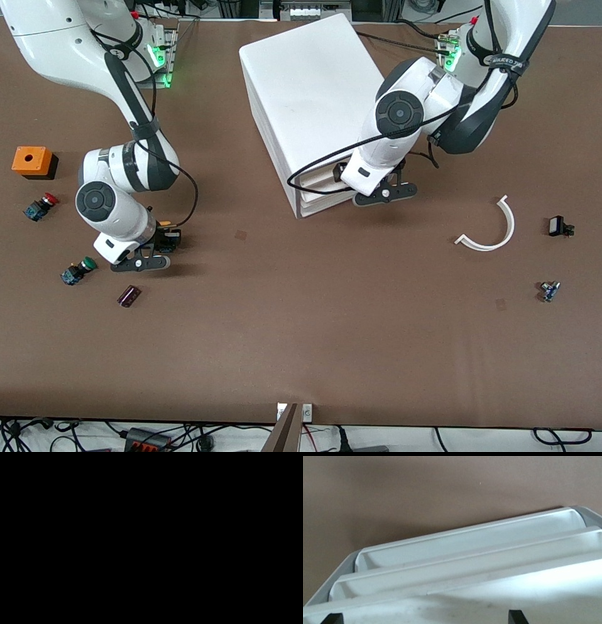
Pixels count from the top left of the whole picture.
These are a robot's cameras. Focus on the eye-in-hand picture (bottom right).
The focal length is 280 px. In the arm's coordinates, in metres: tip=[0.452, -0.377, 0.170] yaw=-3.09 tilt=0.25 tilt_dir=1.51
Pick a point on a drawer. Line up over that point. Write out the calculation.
Drawer: pixel (464, 594)
Spot straight below the gripper: (430, 593)
Error right in the picture ~ 0.022 m
Error up in the picture ~ 0.000 m
Picture right, in the arm's axes = (cos(yaw), sin(yaw)) = (cos(-3.09), sin(-3.09)) = (-0.999, -0.052)
Picture up, in the arm's axes = (-sin(yaw), cos(yaw)) = (0.052, -0.999)
Move = error right * picture right + error up * picture up = 0.022 * (-0.999, -0.052) + 0.000 * (0.052, -0.999) = (-0.022, -0.001) m
Goal = tip + move = (0.452, -0.377) + (-0.022, -0.001) = (0.430, -0.378) m
Length of the move = sqrt((-0.022)**2 + (-0.001)**2) = 0.022 m
Lined up to begin with (within 0.02 m)? 0.022 >= 0.02, so no
